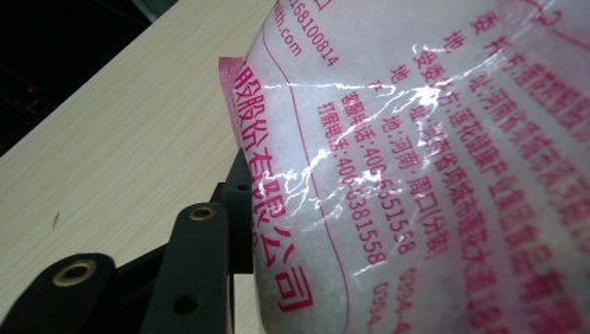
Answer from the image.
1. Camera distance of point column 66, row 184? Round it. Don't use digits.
thirty centimetres
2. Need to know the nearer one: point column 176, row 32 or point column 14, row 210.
point column 14, row 210
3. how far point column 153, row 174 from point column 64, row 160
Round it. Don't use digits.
sixteen centimetres
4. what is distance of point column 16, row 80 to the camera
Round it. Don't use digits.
one hundred thirty centimetres
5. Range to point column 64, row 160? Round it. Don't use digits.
thirty-three centimetres
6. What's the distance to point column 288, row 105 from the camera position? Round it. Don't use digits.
eight centimetres
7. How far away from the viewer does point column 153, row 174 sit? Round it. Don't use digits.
twenty-five centimetres
